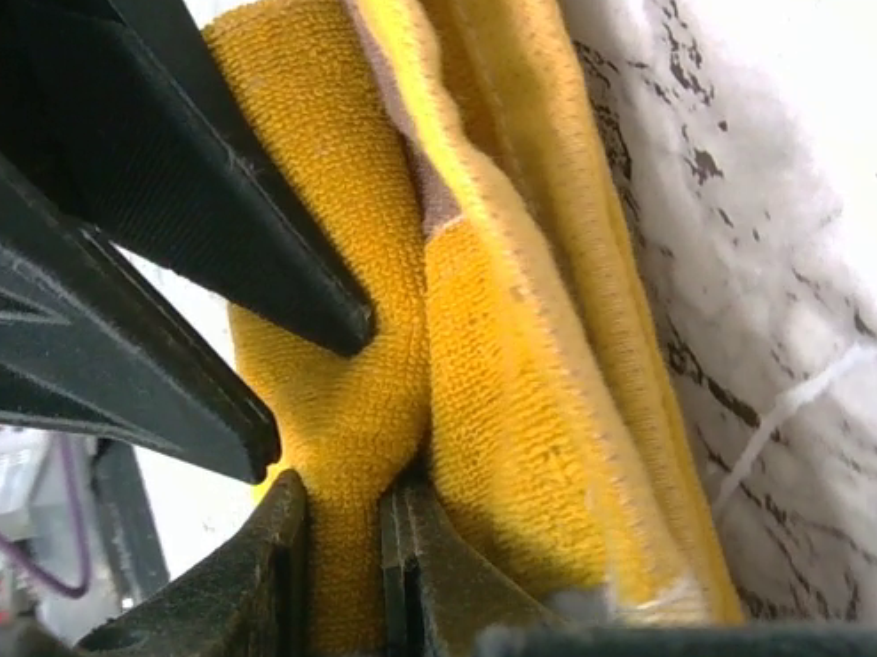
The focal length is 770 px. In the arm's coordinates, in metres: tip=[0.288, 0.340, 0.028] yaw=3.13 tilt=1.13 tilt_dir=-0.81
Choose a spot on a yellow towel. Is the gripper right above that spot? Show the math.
Yellow towel: pixel (476, 180)
Where the gripper would land: (444, 467)
Offset right in the picture ~ 0.049 m
Offset up in the picture ~ 0.053 m
Picture right, in the arm's axes = (cos(yaw), sin(yaw)) = (cos(3.13), sin(3.13)) = (-1.000, 0.012)
Picture up, in the arm's axes = (-sin(yaw), cos(yaw)) = (-0.012, -1.000)
Move = offset right * picture right + offset up * picture up = 0.049 * (-1.000, 0.012) + 0.053 * (-0.012, -1.000) = (-0.050, -0.052) m
Target = tip + move = (0.288, 0.340) + (-0.050, -0.052) = (0.238, 0.288) m
Length of the move = sqrt((-0.050)**2 + (-0.052)**2) = 0.072 m
Lined up (within 0.02 m)? 0.072 >= 0.02, so no
